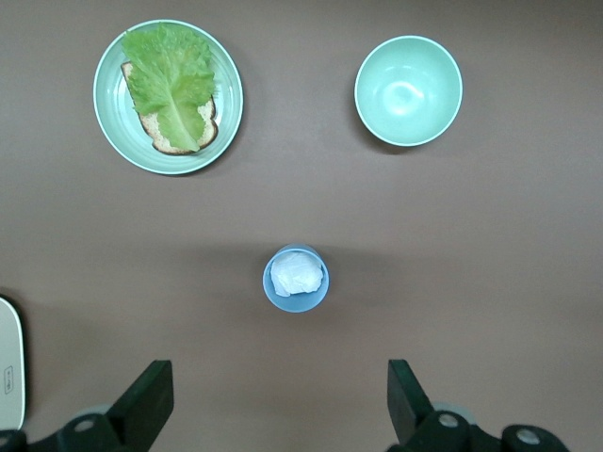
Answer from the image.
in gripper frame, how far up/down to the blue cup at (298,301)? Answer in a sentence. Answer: The gripper should go 6 centimetres down.
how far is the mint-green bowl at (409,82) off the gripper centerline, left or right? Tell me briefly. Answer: About 15 centimetres right, I think.
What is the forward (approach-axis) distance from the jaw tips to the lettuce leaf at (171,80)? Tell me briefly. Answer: 33 centimetres forward.
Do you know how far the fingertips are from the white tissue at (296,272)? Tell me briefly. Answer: 32 centimetres from the fingertips.
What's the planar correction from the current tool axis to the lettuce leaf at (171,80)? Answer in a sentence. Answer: Go 16 centimetres left and 23 centimetres up.
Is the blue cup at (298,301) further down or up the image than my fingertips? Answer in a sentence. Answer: In the image, the blue cup at (298,301) appears further up.
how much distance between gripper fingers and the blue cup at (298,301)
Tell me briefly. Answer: Looks like 31 centimetres.
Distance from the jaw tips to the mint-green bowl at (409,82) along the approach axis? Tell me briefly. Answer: Close to 35 centimetres.
